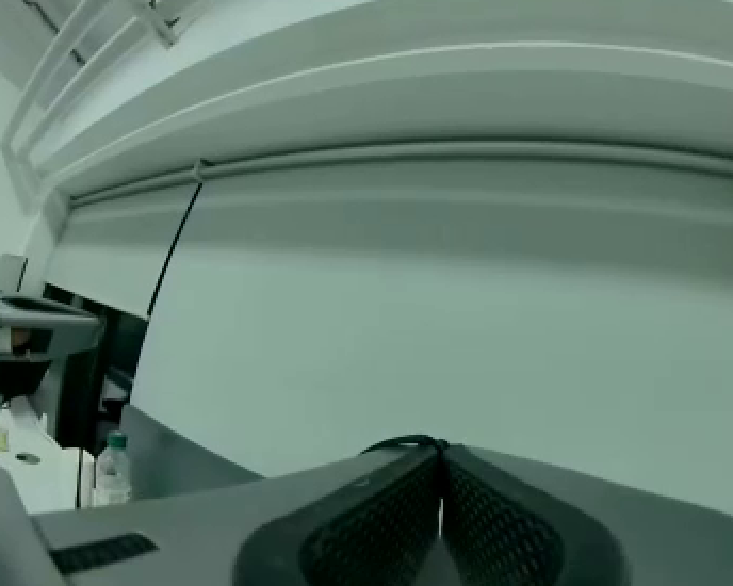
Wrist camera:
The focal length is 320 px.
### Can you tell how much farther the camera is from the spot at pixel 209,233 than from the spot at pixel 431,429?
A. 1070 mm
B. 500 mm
B

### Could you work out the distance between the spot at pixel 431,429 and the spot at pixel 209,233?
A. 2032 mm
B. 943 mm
B

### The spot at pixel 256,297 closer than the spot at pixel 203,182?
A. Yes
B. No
A

